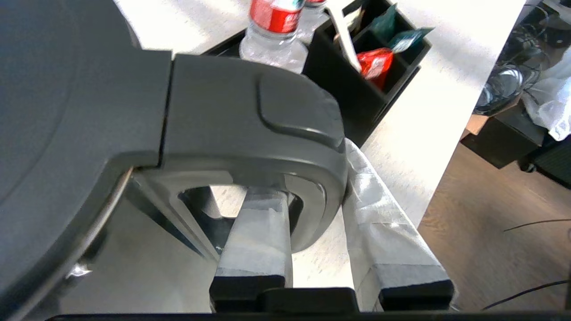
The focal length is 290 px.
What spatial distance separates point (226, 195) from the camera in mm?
309
